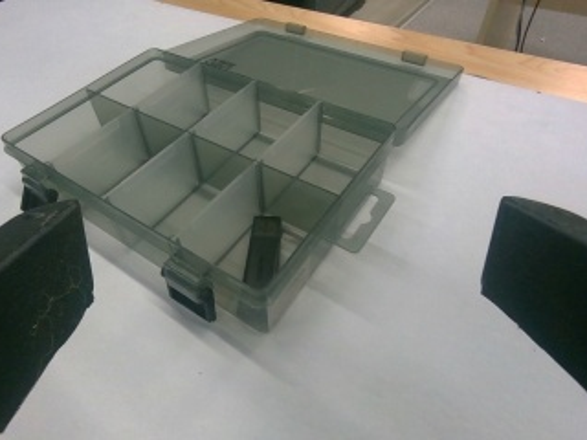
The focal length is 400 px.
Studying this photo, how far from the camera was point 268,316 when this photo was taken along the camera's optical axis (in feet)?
0.565

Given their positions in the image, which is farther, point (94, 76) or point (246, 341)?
point (94, 76)

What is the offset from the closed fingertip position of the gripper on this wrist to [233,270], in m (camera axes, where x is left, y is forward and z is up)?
(0.030, 0.096, -0.020)

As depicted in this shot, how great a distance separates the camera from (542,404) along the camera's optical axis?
0.555 feet

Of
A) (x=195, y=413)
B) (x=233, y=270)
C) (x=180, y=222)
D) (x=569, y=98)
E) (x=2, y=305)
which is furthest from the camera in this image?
(x=569, y=98)

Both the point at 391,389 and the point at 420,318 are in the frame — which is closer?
the point at 391,389

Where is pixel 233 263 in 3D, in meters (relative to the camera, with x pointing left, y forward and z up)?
(0.032, 0.212, -0.023)

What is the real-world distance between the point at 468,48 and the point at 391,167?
0.683 ft

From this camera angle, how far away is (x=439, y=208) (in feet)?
0.790

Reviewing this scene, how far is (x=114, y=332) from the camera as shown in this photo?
0.186 meters

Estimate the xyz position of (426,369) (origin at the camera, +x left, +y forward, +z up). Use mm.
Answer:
(-57, 178, -65)

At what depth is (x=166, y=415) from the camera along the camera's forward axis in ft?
0.536

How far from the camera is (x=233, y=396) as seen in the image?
0.554 ft

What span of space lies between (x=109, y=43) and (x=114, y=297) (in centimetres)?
31.0

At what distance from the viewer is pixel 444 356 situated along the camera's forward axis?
182 mm

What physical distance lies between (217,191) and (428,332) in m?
0.143

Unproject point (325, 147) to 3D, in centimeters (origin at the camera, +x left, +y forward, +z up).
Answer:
(-2.0, 26.4, 4.7)

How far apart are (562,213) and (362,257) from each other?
0.444 feet

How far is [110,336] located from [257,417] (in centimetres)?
8.0

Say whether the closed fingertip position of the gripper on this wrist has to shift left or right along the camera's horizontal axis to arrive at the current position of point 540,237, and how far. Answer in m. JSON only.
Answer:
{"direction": "right", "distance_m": 0.049}

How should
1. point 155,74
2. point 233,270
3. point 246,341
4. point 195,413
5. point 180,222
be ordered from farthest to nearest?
point 155,74 > point 180,222 > point 233,270 > point 246,341 > point 195,413

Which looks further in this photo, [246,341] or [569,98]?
[569,98]

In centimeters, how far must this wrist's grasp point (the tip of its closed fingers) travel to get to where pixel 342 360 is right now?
9.1

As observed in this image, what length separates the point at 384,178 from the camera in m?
0.258

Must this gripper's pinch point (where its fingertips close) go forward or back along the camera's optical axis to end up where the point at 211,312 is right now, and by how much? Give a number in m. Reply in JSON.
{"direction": "forward", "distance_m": 0.068}

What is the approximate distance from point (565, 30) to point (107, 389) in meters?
1.501

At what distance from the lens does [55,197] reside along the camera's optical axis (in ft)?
0.702
